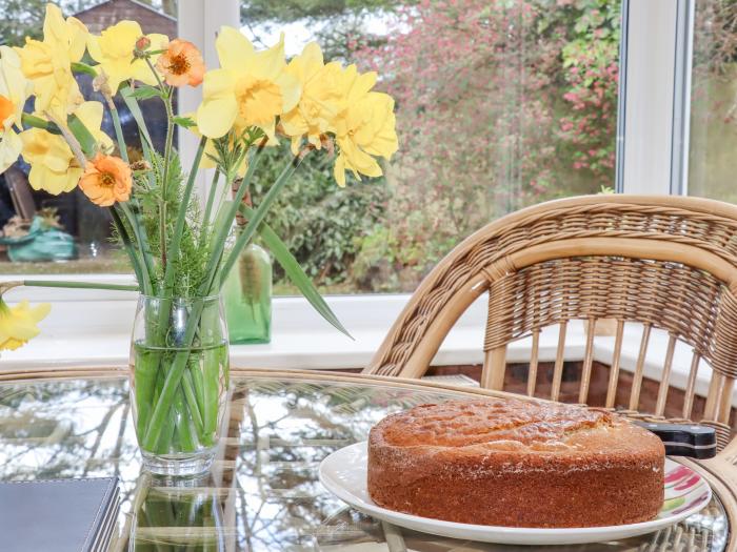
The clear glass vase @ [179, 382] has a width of 7.3 cm.
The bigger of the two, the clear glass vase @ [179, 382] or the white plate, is the white plate.
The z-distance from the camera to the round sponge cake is 94.1 cm.
